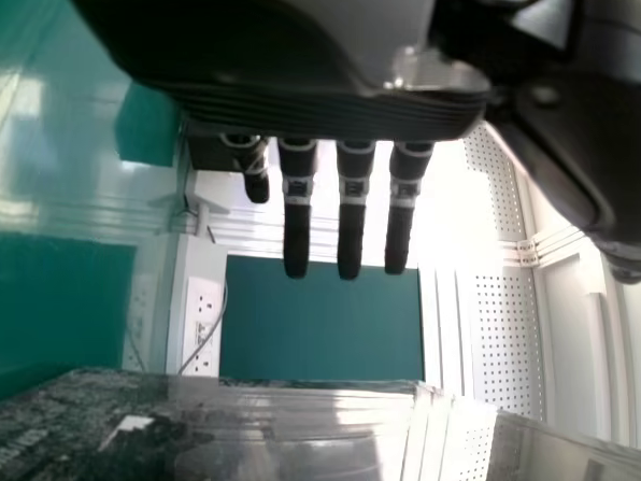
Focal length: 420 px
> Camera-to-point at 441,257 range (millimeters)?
1005
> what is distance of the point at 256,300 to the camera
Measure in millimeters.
872
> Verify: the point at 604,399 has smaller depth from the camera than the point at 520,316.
Yep.
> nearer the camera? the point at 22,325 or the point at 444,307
point at 22,325
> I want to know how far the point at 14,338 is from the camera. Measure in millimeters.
199
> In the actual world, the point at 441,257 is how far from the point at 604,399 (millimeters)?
515
